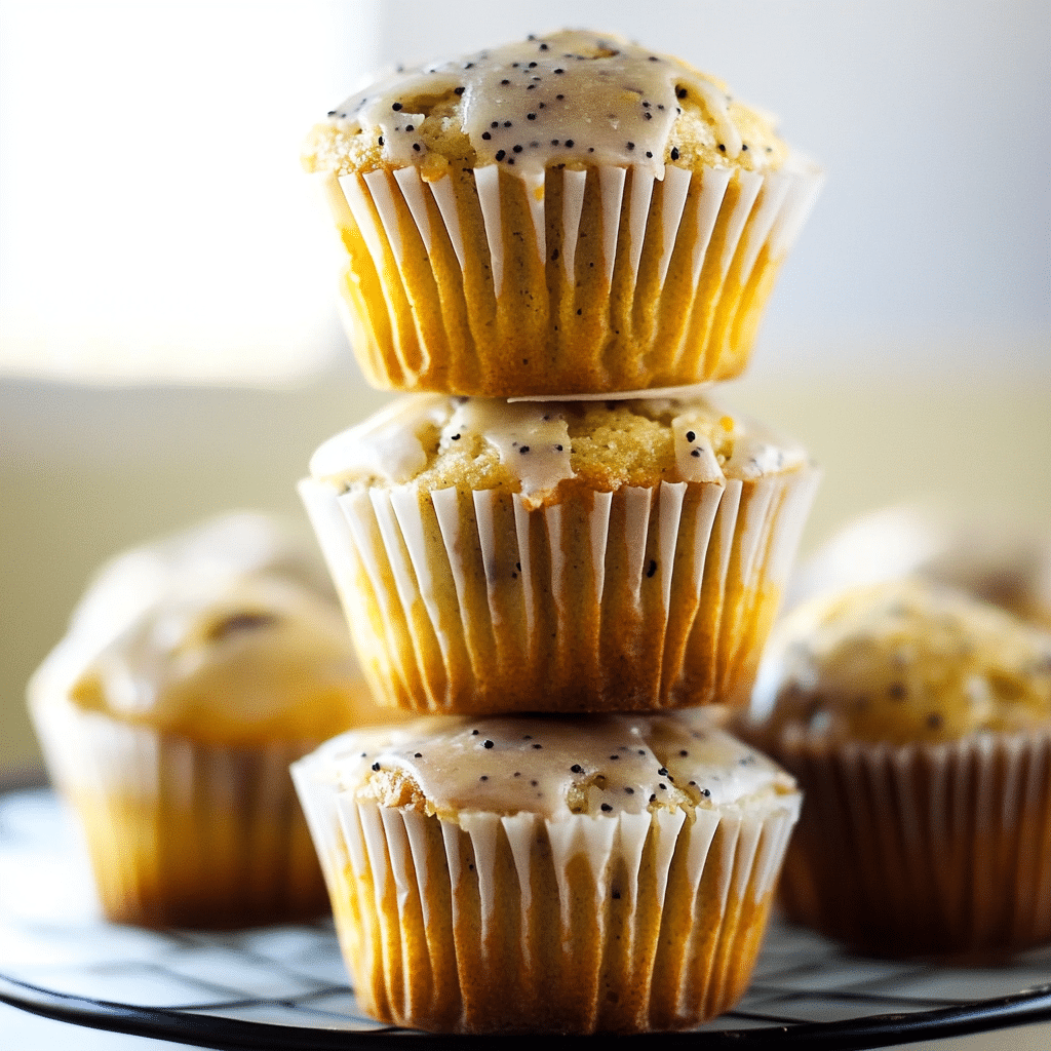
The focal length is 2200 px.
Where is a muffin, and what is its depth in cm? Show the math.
Location: (557, 552)
Edges: (321, 548), (792, 552)
Apparent size = √((792 - 321)² + (552 - 548)²) = 471 px
Real size ≈ 6.4 cm
Distance from the camera = focal length · real size / apparent size = 2200 · 6.4 / 471 = 29.9 cm
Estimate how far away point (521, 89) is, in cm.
28.6
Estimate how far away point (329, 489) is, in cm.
30.6
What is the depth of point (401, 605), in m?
0.305
